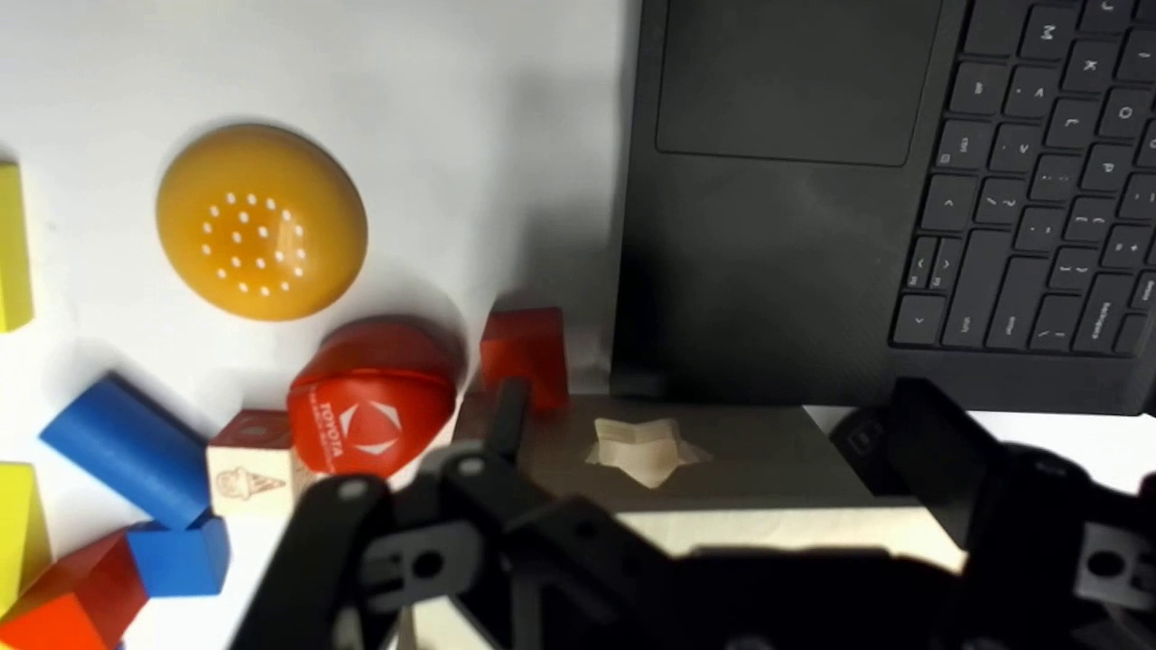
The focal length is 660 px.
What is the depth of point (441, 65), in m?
0.223
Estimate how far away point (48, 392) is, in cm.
25.8
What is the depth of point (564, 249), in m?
0.248
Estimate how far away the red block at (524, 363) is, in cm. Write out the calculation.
Actual span ≈ 3.1 cm
Endpoints: (479, 367), (567, 361)
Apparent span = √((567 − 479)² + (367 − 361)²) = 88 px
Depth = focal length × actual span / apparent span = 660 × 3.1 / 88 = 23.2 cm
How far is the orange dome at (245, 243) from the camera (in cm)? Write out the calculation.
Actual span ≈ 6.7 cm
Endpoints: (204, 299), (318, 147)
Apparent span = √((318 − 204)² + (299 − 147)²) = 190 px
Depth = focal length × actual span / apparent span = 660 × 6.7 / 190 = 23.3 cm
